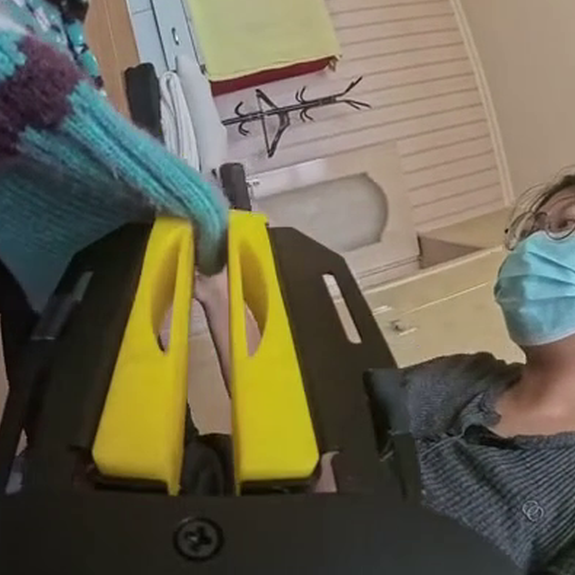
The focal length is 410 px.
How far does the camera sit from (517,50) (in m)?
2.85

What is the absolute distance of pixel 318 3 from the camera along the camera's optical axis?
8.995 ft

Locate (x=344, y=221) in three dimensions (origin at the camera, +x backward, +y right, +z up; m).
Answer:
(-3.567, 0.502, 0.558)

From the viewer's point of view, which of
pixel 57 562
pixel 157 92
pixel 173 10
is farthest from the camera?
pixel 173 10

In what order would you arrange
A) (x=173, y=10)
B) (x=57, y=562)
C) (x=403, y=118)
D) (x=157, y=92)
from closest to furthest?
(x=57, y=562)
(x=157, y=92)
(x=173, y=10)
(x=403, y=118)

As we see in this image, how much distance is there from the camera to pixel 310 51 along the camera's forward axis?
283.5 centimetres

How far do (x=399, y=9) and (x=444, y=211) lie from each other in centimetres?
193.8

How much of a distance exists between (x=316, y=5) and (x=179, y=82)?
7.398 feet

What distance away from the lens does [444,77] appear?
11.315 ft

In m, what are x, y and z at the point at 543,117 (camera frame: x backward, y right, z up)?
(-2.915, 2.197, 1.299)

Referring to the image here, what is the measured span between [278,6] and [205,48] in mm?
686

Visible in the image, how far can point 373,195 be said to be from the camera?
3562mm

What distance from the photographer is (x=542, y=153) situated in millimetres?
3114

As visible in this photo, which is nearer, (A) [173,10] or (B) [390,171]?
(A) [173,10]

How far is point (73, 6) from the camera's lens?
55.2cm

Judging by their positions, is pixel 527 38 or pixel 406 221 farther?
pixel 406 221

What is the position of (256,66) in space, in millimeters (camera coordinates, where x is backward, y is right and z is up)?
(-2774, -192, 1639)

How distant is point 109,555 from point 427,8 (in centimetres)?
439.5

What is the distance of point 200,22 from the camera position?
2.57 metres

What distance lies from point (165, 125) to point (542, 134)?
3288 mm

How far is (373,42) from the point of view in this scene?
3234 mm

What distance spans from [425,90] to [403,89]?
0.23 meters

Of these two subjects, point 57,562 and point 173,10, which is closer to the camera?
point 57,562
